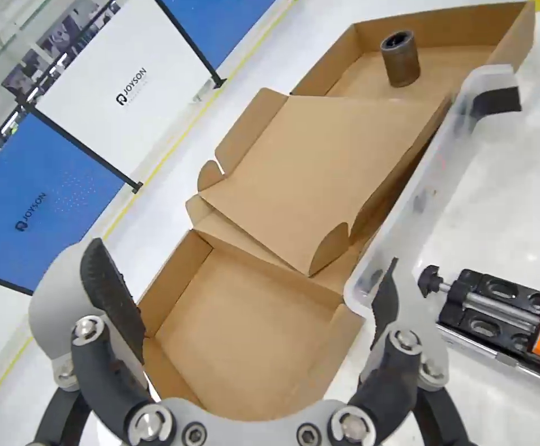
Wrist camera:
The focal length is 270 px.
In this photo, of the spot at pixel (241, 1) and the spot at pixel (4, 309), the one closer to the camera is the spot at pixel (4, 309).
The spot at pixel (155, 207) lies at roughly 222cm from the camera.
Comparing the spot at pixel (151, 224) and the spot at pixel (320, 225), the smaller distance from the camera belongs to the spot at pixel (320, 225).
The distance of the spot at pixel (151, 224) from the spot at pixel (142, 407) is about 223cm.
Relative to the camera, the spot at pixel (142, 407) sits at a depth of 6cm.
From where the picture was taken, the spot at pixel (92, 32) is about 208cm away.
